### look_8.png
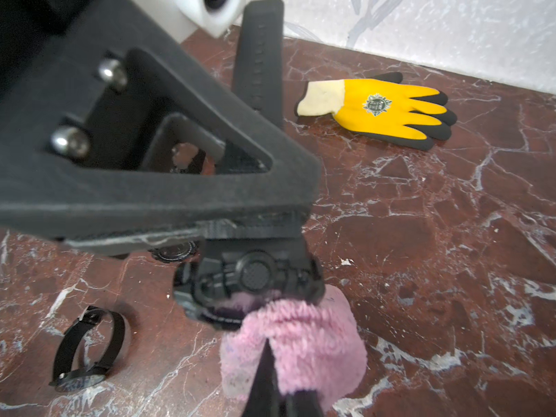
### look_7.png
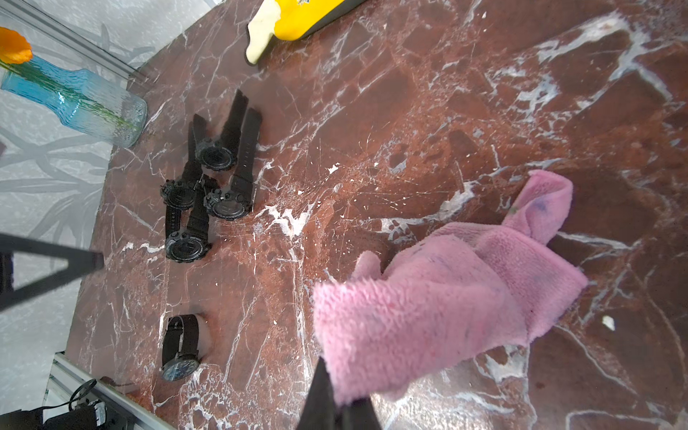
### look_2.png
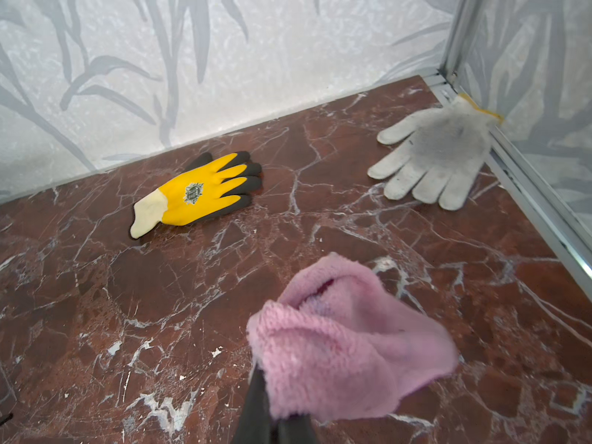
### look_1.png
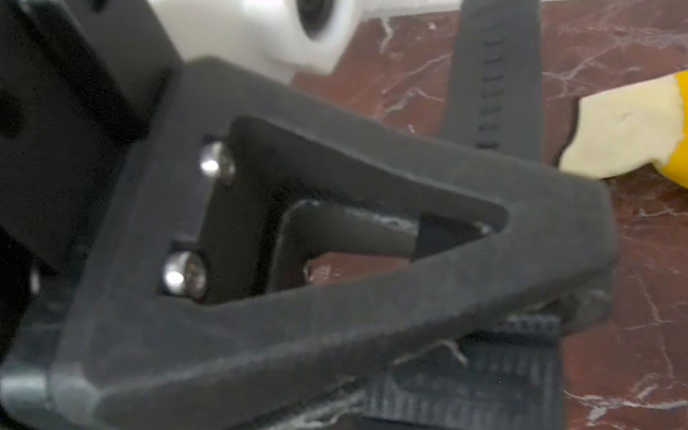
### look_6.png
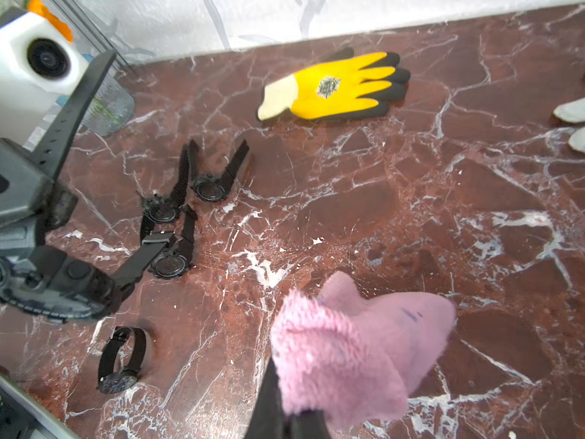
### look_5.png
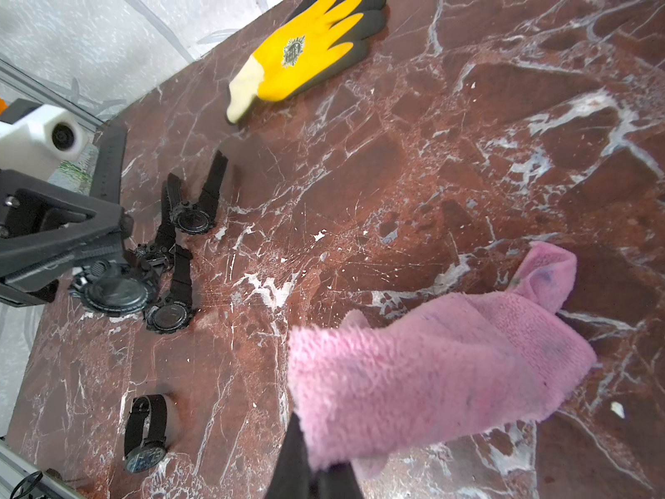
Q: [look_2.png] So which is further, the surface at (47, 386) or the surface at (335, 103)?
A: surface at (335, 103)
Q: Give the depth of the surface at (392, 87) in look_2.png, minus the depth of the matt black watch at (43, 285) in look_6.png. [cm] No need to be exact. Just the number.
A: 39
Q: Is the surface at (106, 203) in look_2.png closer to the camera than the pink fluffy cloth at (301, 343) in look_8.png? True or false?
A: false
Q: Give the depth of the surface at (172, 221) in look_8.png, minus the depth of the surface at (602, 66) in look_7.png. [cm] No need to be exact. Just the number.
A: -11
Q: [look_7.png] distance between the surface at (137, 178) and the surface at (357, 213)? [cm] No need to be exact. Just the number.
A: 55
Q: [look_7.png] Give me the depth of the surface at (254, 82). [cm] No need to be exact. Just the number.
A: 39
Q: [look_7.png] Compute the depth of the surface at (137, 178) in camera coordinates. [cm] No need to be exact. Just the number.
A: 54
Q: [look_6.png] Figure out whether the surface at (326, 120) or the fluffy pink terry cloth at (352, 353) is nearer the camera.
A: fluffy pink terry cloth at (352, 353)
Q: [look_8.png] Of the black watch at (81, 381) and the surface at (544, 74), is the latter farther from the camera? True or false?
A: true
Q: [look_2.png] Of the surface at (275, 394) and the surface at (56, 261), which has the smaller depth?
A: surface at (275, 394)
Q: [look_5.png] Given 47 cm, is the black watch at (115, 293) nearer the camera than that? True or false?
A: true
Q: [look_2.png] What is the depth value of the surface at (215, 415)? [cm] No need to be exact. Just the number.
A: 27
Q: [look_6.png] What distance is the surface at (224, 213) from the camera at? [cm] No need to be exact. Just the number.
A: 39
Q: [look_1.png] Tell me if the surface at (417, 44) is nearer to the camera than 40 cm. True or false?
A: false
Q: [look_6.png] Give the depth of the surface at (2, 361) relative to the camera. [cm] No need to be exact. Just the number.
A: 40
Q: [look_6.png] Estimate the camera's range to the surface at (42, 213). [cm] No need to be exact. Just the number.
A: 10
